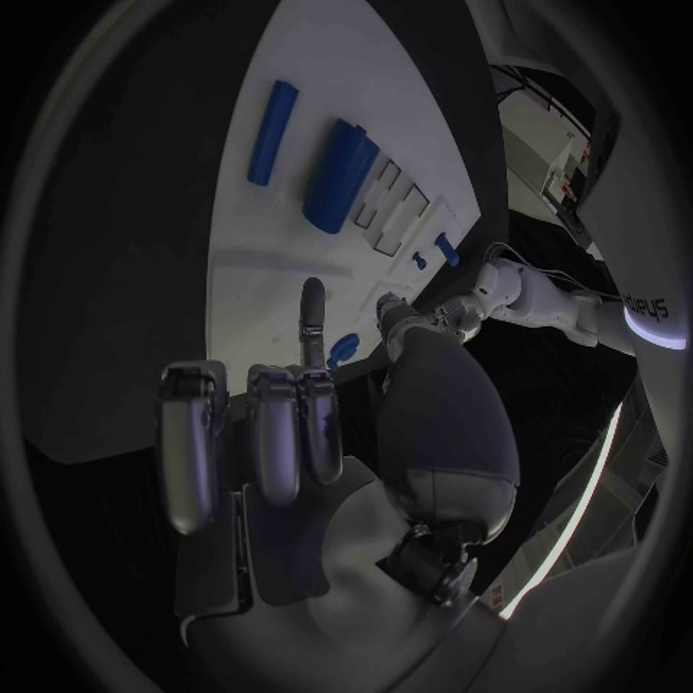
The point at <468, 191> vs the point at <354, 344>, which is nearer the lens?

The point at <468, 191>.

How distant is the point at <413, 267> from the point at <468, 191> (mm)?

128 millimeters.

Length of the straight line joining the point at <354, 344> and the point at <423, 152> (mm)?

263 millimeters.

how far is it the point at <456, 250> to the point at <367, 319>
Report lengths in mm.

213 millimeters.

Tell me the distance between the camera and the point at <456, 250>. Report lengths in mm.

323 millimeters.

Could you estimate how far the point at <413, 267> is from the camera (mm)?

281 millimeters.

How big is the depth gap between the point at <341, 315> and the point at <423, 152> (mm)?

139 millimeters.

